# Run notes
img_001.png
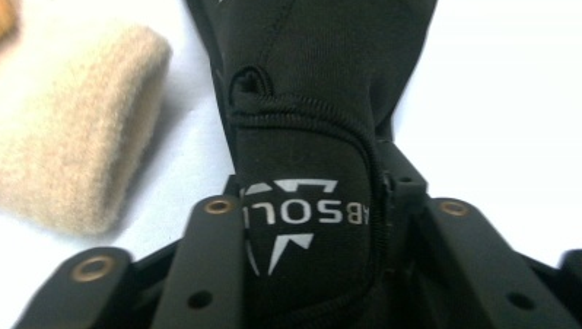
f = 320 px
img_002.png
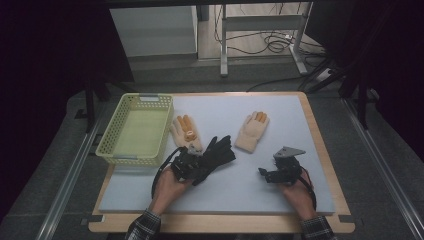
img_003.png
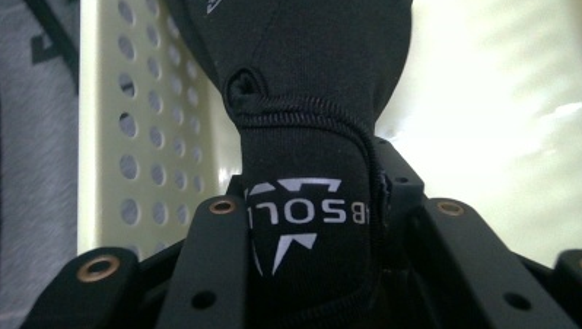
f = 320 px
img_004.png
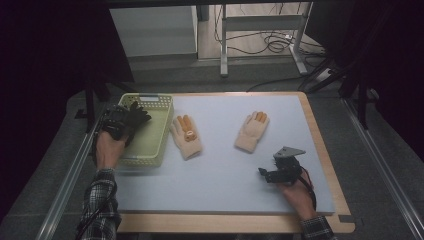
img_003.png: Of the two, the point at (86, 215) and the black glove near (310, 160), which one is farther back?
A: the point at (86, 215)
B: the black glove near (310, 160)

A: the point at (86, 215)

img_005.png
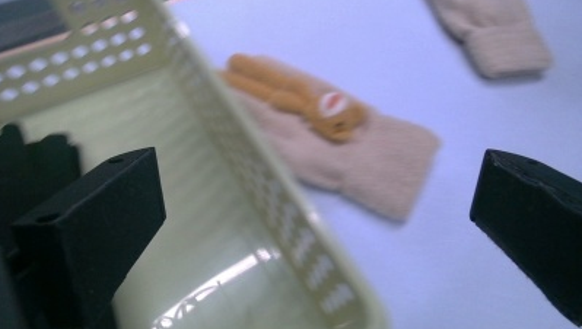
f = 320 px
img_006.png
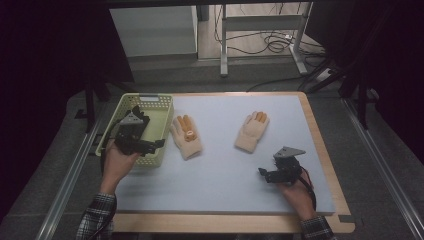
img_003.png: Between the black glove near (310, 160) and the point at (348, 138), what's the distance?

0.5 in

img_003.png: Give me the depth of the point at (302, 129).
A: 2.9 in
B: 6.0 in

A: 2.9 in

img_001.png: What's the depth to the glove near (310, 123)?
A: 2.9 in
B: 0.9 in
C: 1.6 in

A: 2.9 in

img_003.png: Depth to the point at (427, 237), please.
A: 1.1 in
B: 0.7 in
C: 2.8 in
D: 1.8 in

C: 2.8 in

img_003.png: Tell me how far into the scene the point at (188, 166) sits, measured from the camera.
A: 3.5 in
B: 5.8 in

B: 5.8 in

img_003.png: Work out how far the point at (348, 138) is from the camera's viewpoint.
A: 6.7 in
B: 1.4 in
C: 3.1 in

C: 3.1 in

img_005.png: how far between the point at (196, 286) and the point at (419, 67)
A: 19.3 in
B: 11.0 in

B: 11.0 in

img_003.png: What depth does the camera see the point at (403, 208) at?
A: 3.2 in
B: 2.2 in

A: 3.2 in

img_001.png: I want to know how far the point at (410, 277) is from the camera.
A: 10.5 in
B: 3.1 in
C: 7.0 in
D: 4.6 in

B: 3.1 in

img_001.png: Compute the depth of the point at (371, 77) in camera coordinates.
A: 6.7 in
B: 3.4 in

B: 3.4 in

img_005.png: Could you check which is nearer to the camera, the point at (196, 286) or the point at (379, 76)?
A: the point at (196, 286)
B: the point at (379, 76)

A: the point at (196, 286)

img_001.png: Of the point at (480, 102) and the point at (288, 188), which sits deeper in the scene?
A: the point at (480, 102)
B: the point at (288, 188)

A: the point at (480, 102)

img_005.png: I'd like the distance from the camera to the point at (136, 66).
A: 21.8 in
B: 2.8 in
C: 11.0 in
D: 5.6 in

C: 11.0 in

